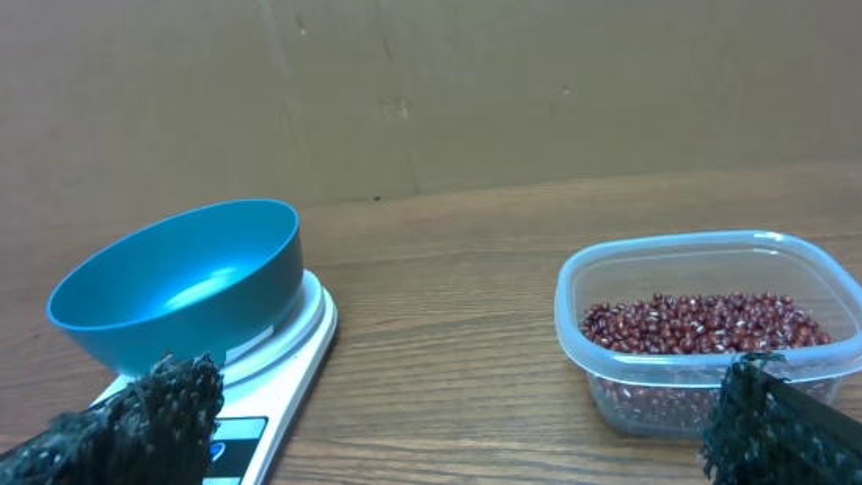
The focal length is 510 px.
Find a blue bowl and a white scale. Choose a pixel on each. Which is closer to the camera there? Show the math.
Blue bowl: pixel (231, 259), depth ≈ 44.2 cm
White scale: pixel (273, 366), depth ≈ 35.6 cm
Depths: 35.6 < 44.2
Closer: white scale
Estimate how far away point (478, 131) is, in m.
0.608
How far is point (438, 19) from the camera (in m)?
0.557
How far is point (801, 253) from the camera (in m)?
0.305
